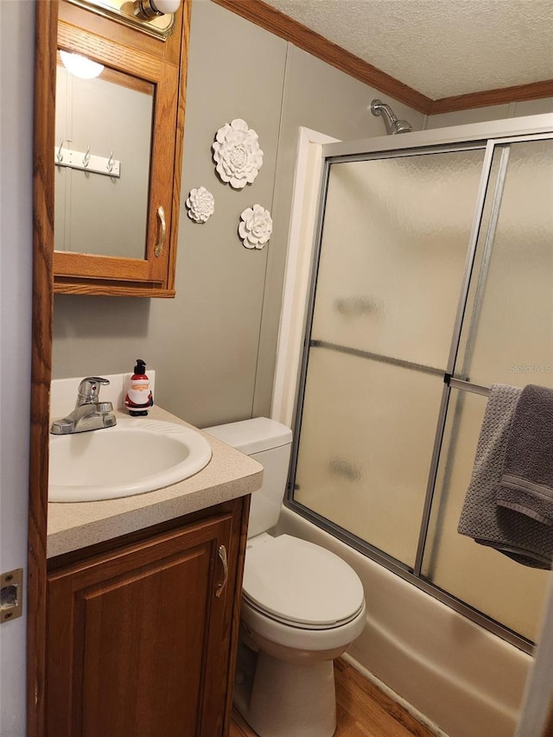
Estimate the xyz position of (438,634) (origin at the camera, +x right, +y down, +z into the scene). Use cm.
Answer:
(53, 87, 164)

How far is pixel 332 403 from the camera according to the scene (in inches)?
79.4

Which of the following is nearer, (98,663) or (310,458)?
(98,663)

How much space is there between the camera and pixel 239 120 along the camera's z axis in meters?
1.64

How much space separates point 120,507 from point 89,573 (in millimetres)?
134

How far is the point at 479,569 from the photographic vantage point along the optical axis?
1588 millimetres

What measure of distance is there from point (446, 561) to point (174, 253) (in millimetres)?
1308

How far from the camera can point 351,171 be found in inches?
74.5

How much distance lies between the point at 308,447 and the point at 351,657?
80 centimetres

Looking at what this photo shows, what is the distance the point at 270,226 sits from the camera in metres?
1.82

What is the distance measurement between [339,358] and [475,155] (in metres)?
0.84

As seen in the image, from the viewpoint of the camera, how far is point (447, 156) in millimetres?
1607

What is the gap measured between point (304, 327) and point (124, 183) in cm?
95

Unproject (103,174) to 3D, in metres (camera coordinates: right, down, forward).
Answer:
(-0.46, -0.51, 1.33)

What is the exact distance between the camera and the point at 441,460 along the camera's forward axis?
5.42 feet

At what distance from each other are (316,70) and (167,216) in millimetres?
888

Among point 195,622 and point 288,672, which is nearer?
point 195,622

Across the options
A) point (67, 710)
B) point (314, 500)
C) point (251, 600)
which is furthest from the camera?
point (314, 500)

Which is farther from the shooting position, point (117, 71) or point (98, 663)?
point (117, 71)

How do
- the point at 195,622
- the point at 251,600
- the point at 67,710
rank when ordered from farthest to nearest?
the point at 251,600, the point at 195,622, the point at 67,710

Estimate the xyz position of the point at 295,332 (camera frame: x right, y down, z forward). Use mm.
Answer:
(76, -149, 2064)

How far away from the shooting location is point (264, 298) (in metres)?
1.90

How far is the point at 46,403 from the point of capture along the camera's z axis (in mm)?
595
